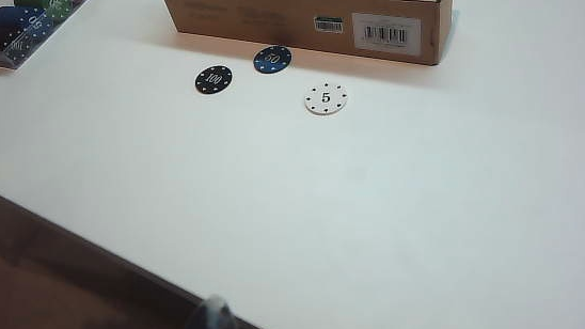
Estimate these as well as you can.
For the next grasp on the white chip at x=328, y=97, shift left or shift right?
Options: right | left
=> right
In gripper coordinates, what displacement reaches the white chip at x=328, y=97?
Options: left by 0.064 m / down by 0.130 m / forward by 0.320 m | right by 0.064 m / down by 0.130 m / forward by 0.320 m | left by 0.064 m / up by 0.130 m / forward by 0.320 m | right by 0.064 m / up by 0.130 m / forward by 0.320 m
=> right by 0.064 m / down by 0.130 m / forward by 0.320 m
